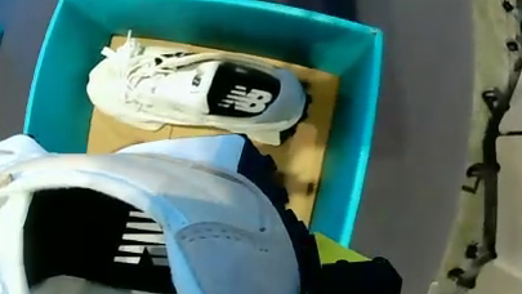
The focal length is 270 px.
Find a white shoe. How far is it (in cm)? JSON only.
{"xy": [196, 92], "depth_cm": 24.4}
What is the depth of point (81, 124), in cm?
31.7
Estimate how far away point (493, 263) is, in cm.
102.3
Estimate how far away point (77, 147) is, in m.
0.314
